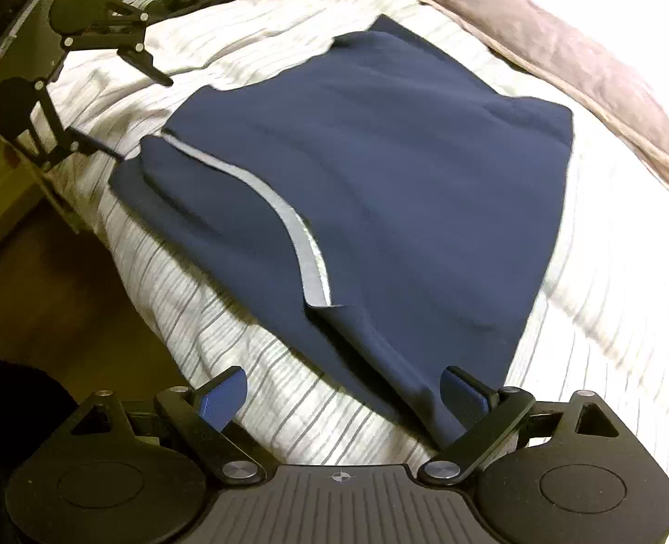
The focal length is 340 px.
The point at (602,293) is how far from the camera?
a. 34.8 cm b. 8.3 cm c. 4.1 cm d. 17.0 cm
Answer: d
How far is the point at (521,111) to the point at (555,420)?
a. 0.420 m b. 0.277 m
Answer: b
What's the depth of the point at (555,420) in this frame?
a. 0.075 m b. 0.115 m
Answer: a
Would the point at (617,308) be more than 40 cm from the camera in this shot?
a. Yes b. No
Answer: b
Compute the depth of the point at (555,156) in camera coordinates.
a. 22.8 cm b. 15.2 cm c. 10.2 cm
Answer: a
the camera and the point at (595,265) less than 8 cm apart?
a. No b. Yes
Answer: a
